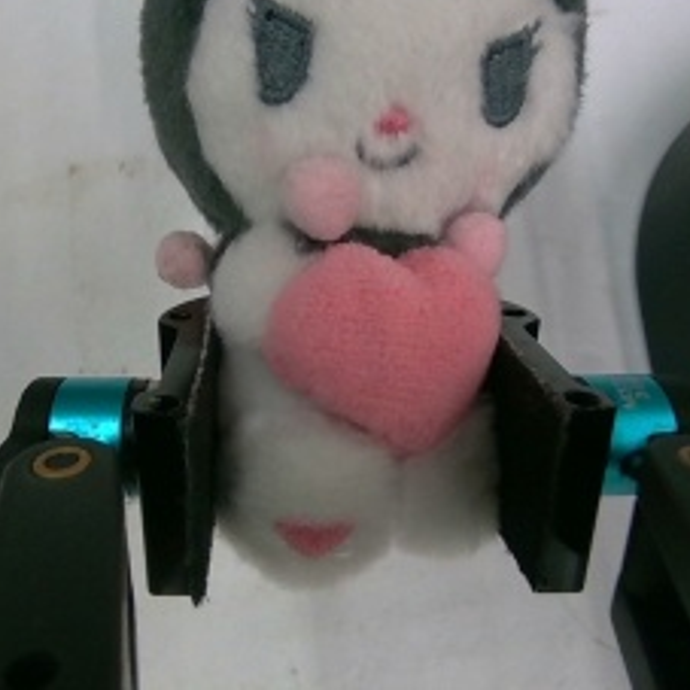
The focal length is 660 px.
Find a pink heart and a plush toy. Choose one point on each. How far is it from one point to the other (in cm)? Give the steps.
Pink heart: pixel (384, 323), depth ≈ 7.7 cm
Plush toy: pixel (360, 83), depth ≈ 7.4 cm
Offset in the image plane ≈ 2.7 cm
Depth offset = 7.7 - 7.4 = 0.3 cm
Total distance = √(offset in the image plane² + depth offset²) = √(2.7² + 0.3²) = 2.7 cm
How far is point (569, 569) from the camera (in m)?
0.08
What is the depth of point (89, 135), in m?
0.20
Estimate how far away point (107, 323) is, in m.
0.19
